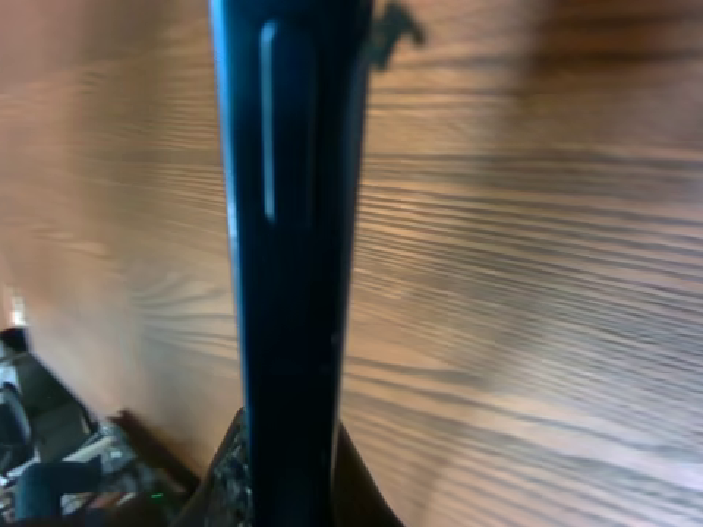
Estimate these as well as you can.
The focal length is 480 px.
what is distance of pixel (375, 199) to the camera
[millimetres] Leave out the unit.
216

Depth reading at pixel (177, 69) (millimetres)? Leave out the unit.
288

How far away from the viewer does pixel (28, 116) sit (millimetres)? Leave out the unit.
498

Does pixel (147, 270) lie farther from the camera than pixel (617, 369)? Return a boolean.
True

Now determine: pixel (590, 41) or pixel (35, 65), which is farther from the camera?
pixel (35, 65)

